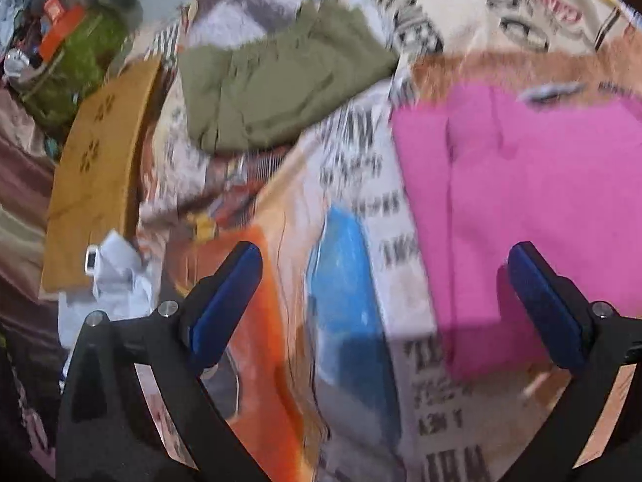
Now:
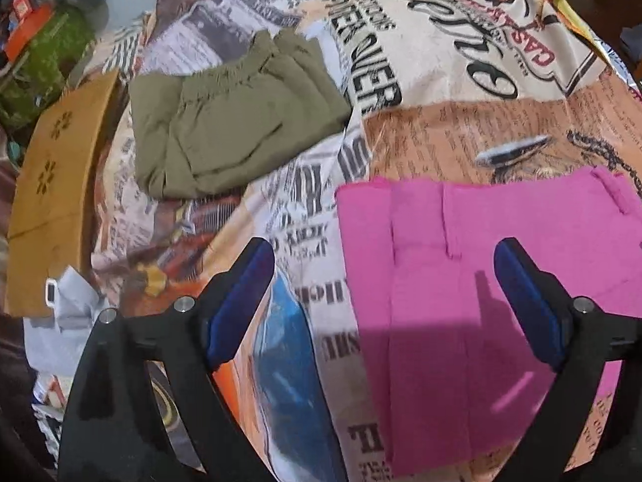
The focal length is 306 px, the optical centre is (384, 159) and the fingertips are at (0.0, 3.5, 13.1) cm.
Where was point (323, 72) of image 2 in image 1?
[368, 33]
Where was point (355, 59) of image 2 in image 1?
[398, 17]
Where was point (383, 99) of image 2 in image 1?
[426, 48]
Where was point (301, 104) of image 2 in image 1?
[350, 57]
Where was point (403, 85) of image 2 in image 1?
[444, 35]
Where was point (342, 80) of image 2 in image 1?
[386, 38]
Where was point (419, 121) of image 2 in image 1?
[461, 66]
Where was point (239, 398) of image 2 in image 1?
[286, 326]
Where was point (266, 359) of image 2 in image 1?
[319, 278]
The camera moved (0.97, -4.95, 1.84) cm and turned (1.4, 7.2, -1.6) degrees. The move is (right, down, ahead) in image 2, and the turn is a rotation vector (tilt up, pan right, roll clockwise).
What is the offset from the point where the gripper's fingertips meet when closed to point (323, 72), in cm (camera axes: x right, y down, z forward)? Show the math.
Match in image 1: (368, 33)
Lens distortion: too large to triangulate
Depth ≈ 32.3 cm
Right of the camera ≈ -6.7 cm
Down from the camera ≈ -9.6 cm
Offset = (right, down, depth) − fingertips = (-6.7, -9.6, 32.3) − (0.0, 3.5, 13.1) = (-6.7, -13.1, 19.2) cm
Between the fingers? no
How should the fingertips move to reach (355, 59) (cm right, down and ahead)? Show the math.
Match in image 1: (398, 17)
Lens distortion: too large to triangulate
Depth ≈ 32.8 cm
Right of the camera ≈ -3.2 cm
Down from the camera ≈ -11.2 cm
Offset = (right, down, depth) − fingertips = (-3.2, -11.2, 32.8) − (0.0, 3.5, 13.1) = (-3.2, -14.7, 19.7) cm
Between the fingers? no
